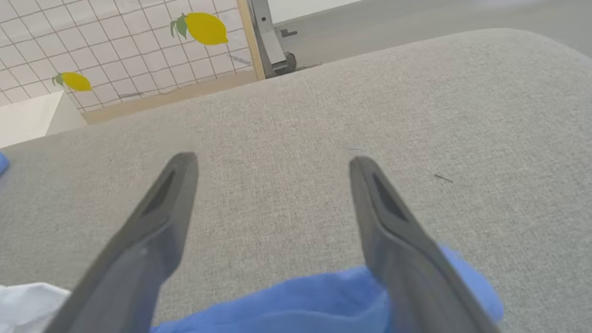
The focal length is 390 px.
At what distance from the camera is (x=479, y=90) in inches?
13.98

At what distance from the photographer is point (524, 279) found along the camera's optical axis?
9.56 inches

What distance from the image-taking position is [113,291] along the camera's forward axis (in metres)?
0.067

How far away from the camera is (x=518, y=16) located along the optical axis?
1.001m

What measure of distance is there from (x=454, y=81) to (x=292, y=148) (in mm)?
168

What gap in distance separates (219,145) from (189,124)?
53 millimetres

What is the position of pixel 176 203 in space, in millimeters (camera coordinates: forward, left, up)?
(87, 27, -8)

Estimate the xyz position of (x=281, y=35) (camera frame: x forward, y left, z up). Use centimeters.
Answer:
(109.8, 4.0, 38.0)

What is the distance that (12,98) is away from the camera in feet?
2.797

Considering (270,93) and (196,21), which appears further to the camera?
(196,21)

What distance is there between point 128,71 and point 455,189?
2.633 ft

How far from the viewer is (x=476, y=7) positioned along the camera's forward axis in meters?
1.056

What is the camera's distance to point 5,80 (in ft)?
2.674

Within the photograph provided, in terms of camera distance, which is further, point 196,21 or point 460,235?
point 196,21

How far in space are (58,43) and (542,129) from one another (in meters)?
0.878

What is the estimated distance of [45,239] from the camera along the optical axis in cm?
29.8

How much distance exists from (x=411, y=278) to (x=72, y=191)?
334 millimetres

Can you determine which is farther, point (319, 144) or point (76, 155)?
point (76, 155)

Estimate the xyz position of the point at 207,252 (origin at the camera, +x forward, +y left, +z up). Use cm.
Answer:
(27.1, 6.0, -5.9)

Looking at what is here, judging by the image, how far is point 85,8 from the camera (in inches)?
29.15

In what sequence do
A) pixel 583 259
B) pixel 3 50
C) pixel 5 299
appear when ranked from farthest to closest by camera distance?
pixel 3 50, pixel 583 259, pixel 5 299

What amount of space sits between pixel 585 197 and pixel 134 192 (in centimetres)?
33.0

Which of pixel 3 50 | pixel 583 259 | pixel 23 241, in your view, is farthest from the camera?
pixel 3 50
